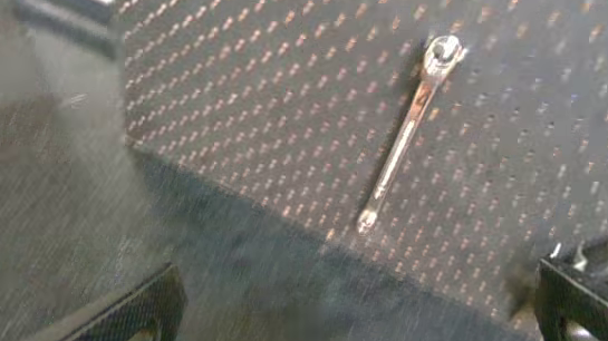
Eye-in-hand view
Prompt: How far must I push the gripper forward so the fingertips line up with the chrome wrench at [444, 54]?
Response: The chrome wrench at [444, 54] is 18.7 cm ahead.

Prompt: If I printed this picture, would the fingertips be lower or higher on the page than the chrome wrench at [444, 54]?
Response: In the picture, the fingertips appear lower than the chrome wrench at [444, 54].

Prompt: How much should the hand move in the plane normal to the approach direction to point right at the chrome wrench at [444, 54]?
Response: Move the gripper 5.4 cm right and 2.3 cm up.

